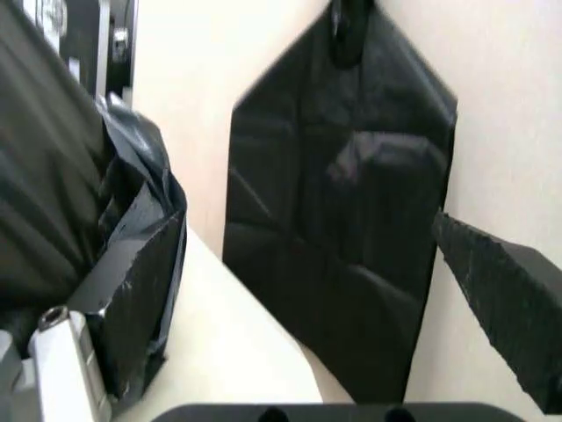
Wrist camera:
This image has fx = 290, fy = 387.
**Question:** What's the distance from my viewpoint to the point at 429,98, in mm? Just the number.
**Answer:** 279

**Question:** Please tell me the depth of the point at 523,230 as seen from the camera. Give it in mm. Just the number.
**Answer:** 265

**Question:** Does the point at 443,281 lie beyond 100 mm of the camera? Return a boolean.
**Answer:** true

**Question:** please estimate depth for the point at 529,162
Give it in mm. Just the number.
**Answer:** 262

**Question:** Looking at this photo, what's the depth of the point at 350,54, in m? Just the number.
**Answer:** 0.349

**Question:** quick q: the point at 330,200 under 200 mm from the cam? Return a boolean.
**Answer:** false

